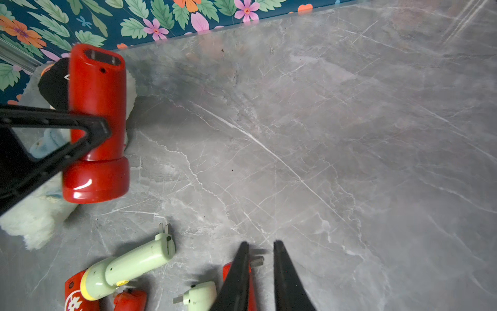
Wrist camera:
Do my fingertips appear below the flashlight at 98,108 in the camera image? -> yes
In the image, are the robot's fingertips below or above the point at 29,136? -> below
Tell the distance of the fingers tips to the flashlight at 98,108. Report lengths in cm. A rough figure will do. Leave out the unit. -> 15
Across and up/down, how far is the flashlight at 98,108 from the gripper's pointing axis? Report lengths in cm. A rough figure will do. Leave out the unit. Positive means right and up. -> (-12, 6)
